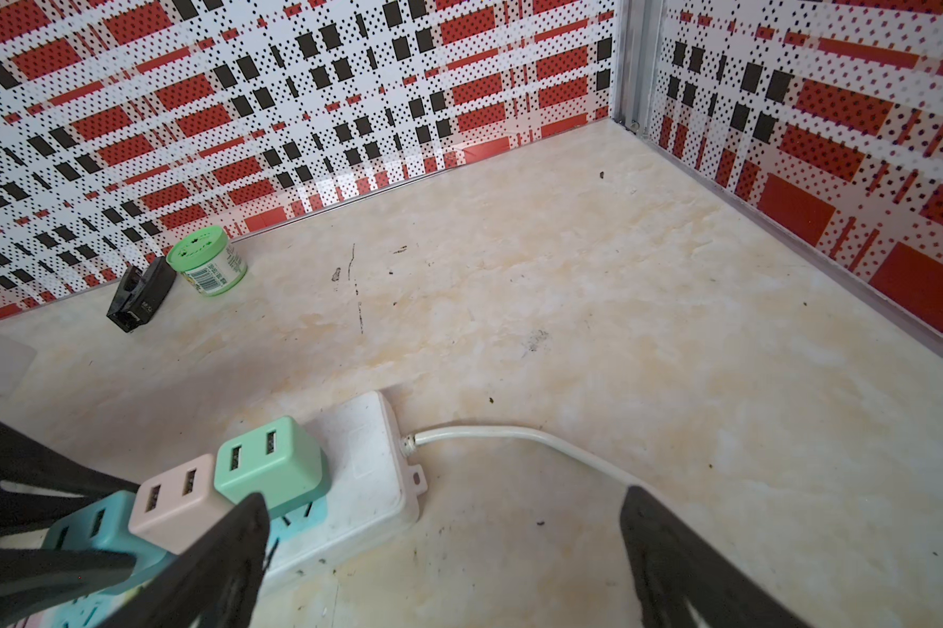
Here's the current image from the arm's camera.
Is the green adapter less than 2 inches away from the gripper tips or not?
no

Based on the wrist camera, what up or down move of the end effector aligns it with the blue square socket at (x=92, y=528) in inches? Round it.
down: 3 inches

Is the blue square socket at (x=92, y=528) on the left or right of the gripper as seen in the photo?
left

